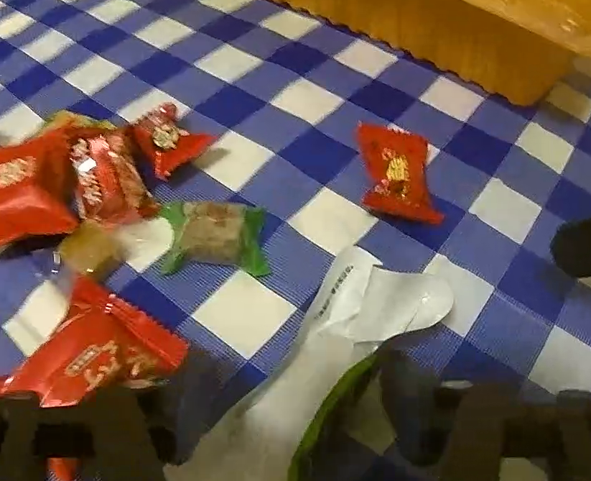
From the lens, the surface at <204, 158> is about 24.1 cm away.
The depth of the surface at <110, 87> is 27.3 cm.
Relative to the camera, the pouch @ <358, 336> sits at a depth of 16.7 cm.
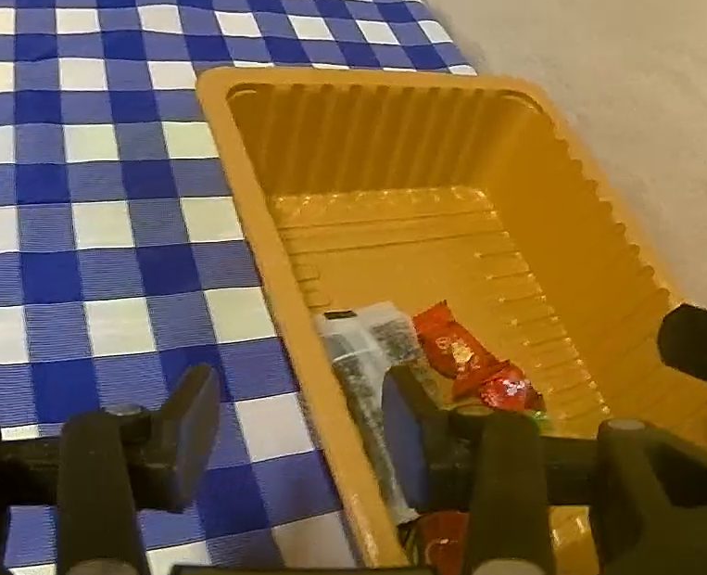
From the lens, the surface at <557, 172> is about 37.7 cm away.
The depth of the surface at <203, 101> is 28.8 cm.
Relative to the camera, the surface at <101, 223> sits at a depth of 31.2 cm.
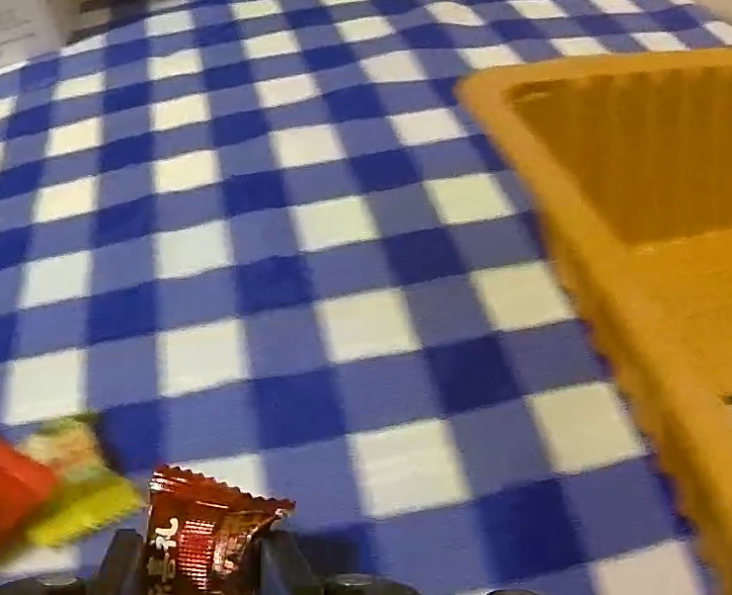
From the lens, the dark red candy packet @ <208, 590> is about 13.0 cm away.
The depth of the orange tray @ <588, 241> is 17.0 cm.
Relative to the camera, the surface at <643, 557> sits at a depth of 17.9 cm.
